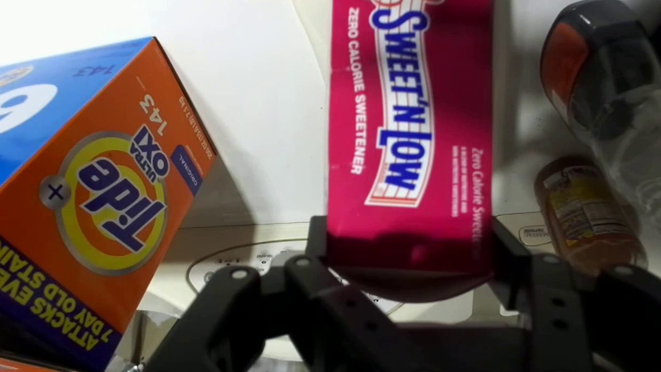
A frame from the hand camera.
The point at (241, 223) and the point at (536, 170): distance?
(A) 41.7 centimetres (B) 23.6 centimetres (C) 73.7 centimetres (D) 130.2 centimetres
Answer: A
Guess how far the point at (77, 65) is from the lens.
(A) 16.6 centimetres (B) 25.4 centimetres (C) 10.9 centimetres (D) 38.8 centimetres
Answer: D
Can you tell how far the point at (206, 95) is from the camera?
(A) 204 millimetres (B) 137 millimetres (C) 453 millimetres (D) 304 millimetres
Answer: C
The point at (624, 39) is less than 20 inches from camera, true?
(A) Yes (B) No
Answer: A
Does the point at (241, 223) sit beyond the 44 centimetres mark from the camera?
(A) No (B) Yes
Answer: B
